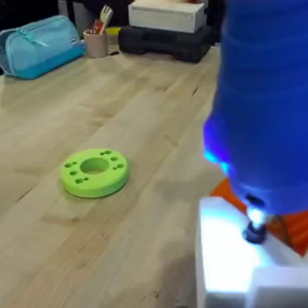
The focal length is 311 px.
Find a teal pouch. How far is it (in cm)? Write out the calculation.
Location: (38, 47)
Opposite edges: (31, 22), (46, 72)
Size in the image = √((46 − 31)² + (72 − 22)²) = 52 px
Real size ≈ 11.3 cm
Distance from the camera = focal length × real size / size in the image = 311 × 11.3 / 52 = 67.6 cm
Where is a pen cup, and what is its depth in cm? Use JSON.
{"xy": [95, 41], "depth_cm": 80.2}
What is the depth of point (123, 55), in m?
0.853
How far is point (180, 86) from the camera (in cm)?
69.9
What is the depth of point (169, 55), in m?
0.866
